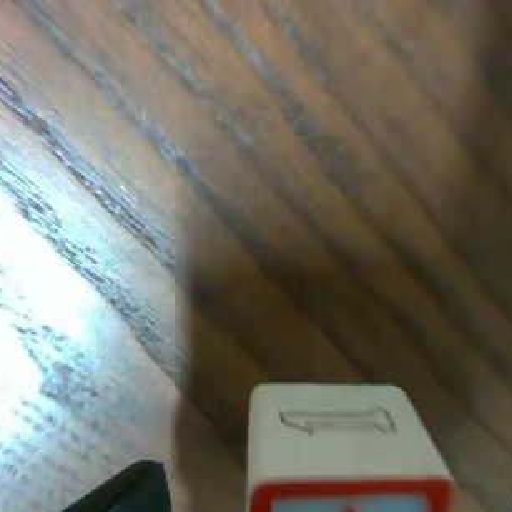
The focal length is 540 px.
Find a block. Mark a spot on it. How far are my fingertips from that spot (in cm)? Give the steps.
Where the fingertips would meet: pixel (332, 490), depth ≈ 9.5 cm
Block: pixel (351, 481), depth ≈ 7.5 cm
Forward = object depth − fingertip depth = 7.5 − 9.5 = -2.0 cm
Right of the fingertips ≈ 0.3 cm
Down from the fingertips ≈ -0.9 cm
Total distance = √(forward² + right² + down²) = √((-2.0)² + 0.3² + (-0.9)²) = 2.2 cm
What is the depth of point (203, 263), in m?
0.09
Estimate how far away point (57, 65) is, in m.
0.08
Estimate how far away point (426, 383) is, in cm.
10.8
